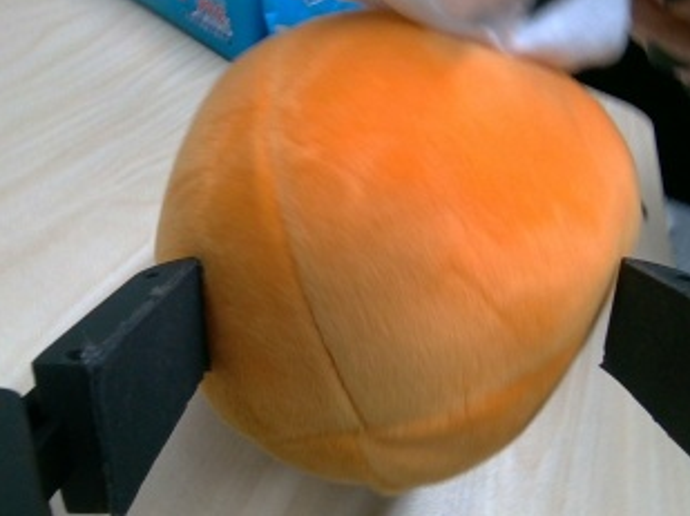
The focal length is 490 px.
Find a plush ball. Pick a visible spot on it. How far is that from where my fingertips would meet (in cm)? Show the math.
Where the fingertips would meet: pixel (408, 276), depth ≈ 11.2 cm
Plush ball: pixel (394, 237), depth ≈ 8.3 cm
Forward = object depth - fingertip depth = 8.3 - 11.2 = -2.9 cm
Right of the fingertips ≈ -0.5 cm
Down from the fingertips ≈ -0.8 cm
Straight-line distance = √(forward² + right² + down²) = √((-2.9)² + (-0.5)² + (-0.8)²) = 3.0 cm
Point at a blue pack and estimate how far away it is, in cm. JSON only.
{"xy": [226, 5], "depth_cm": 26.4}
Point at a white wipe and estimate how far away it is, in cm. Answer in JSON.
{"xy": [516, 7], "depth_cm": 10.0}
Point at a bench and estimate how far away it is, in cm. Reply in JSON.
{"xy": [14, 126], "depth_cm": 20.8}
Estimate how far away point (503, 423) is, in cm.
9.2
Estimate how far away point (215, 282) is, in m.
0.09
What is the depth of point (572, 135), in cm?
10.0
